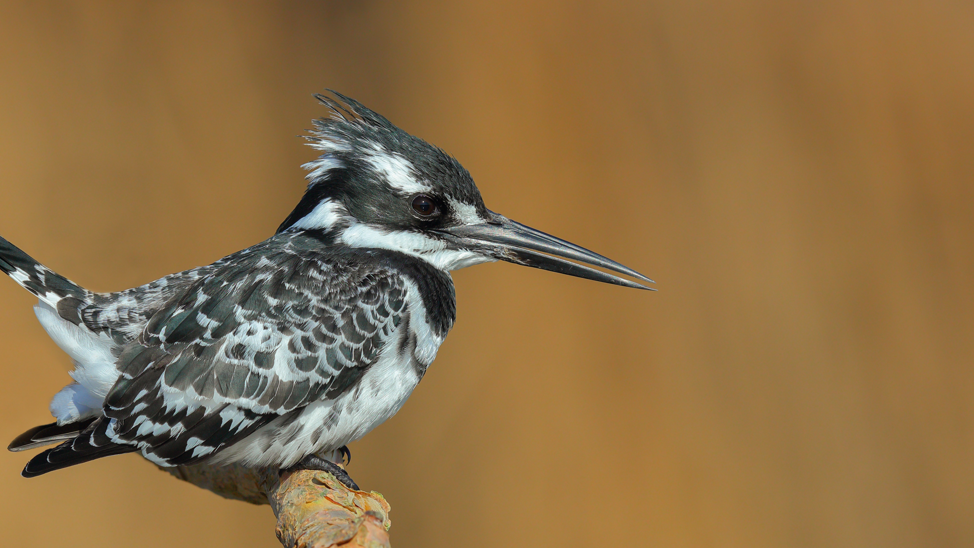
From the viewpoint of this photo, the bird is 0.289 meters away.
